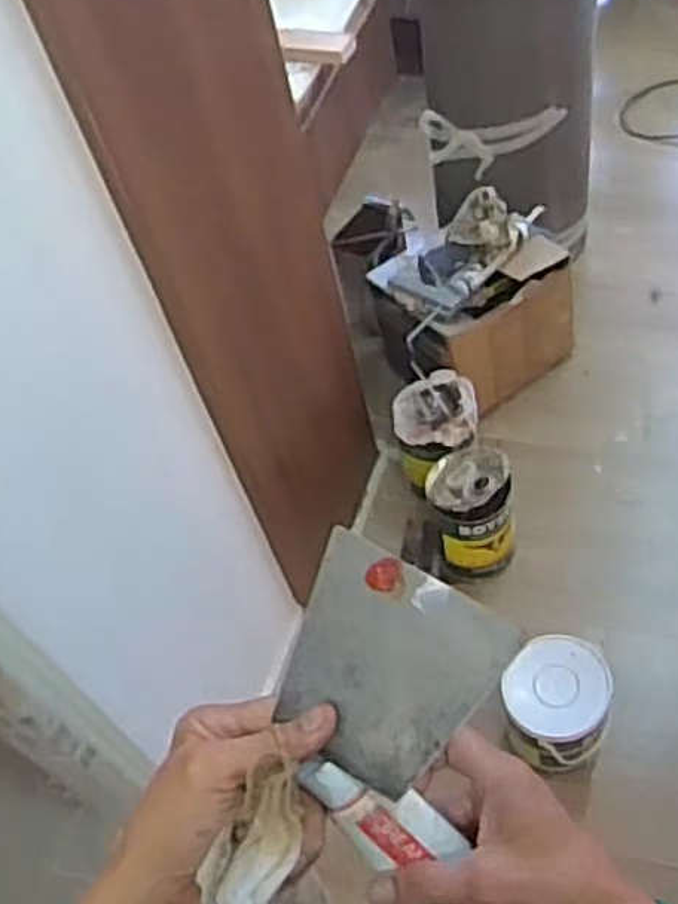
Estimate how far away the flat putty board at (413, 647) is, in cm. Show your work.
Endpoints: (315, 580), (496, 689)
True size ~ 9.9 cm
Apparent size = sqrt((496 - 315)**2 + (689 - 580)**2) = 211 px
Focal length ~ 950 px
Distance = focal length * true size / apparent size = 950 * 9.9 / 211 = 44.6 cm
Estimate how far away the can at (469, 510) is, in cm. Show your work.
Endpoints: (476, 440), (481, 577)
True size ~ 25.6 cm
Apparent size = sqrt((481 - 476)**2 + (577 - 440)**2) = 137 px
Distance = focal length * true size / apparent size = 950 * 25.6 / 137 = 177.5 cm
